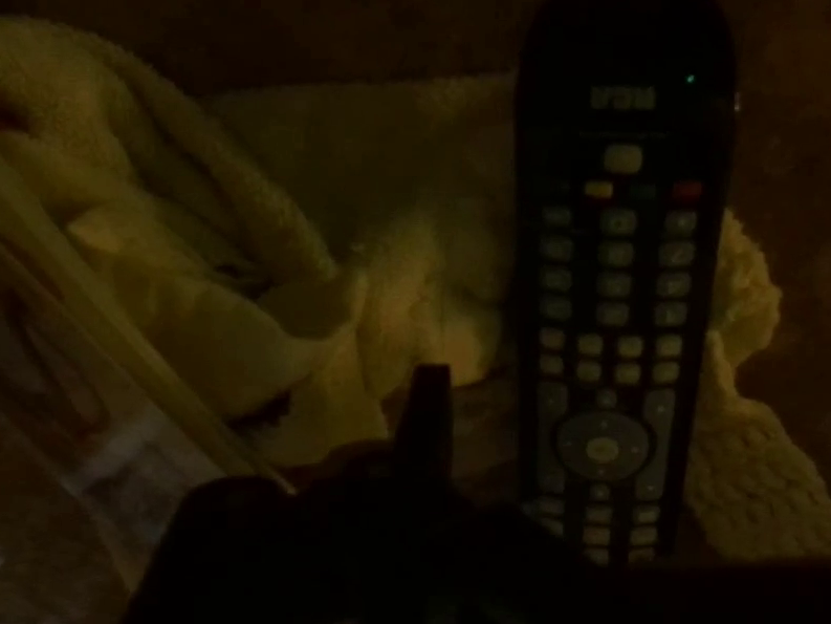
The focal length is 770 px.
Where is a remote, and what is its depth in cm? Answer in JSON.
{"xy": [626, 71], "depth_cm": 16.2}
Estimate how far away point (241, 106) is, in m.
0.208
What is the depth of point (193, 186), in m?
0.205
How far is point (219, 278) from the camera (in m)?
0.192
